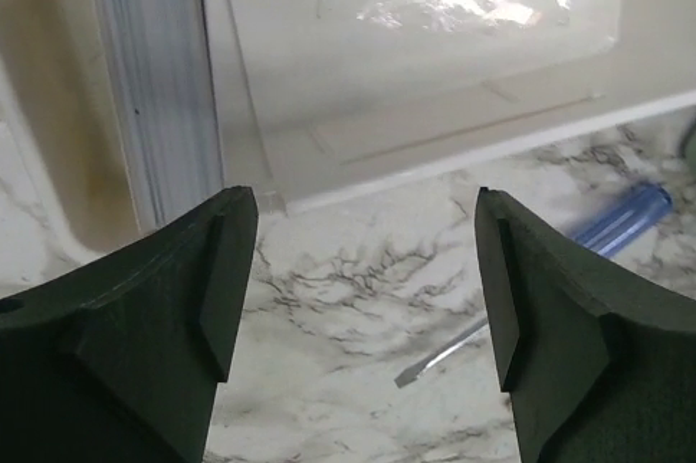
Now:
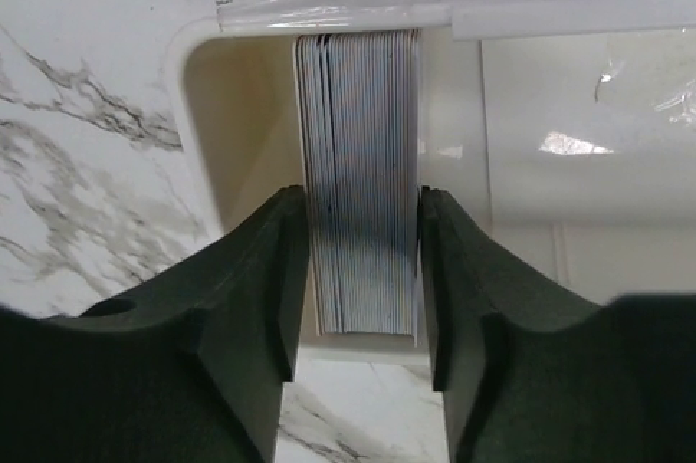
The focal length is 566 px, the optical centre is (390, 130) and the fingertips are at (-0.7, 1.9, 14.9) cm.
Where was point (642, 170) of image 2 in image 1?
[359, 64]
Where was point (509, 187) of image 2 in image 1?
[268, 97]
